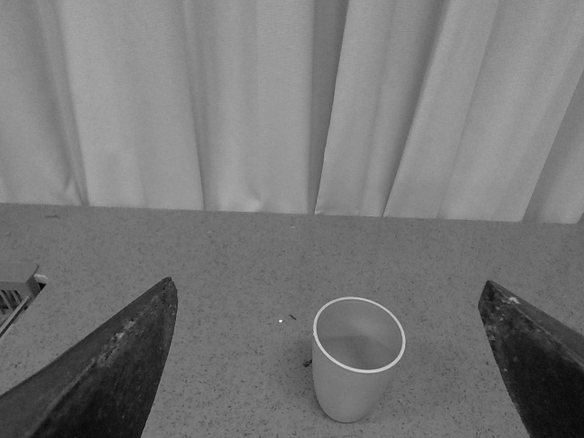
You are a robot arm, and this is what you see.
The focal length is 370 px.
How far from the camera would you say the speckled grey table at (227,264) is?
53.4 centimeters

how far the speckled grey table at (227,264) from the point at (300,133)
23.3 centimeters

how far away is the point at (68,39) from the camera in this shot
50.1 centimeters

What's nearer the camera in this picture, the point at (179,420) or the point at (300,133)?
the point at (179,420)

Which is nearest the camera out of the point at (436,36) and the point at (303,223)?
the point at (436,36)

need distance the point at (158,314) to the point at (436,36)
55.0 centimeters

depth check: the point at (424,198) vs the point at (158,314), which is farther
the point at (424,198)

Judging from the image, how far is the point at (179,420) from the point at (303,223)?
36.8 centimeters

